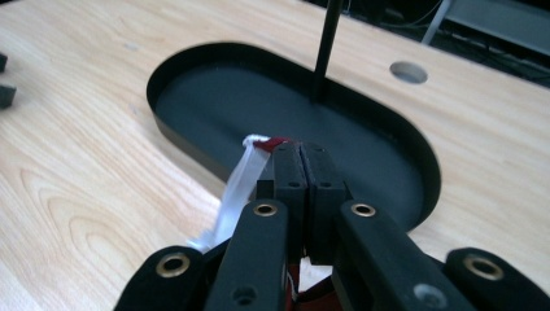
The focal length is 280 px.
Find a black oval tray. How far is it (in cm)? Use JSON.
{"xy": [221, 97], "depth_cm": 31.4}
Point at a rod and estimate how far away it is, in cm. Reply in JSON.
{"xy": [328, 39], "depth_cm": 26.5}
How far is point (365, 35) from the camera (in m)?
0.422
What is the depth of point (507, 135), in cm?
30.7
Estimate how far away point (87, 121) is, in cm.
28.4
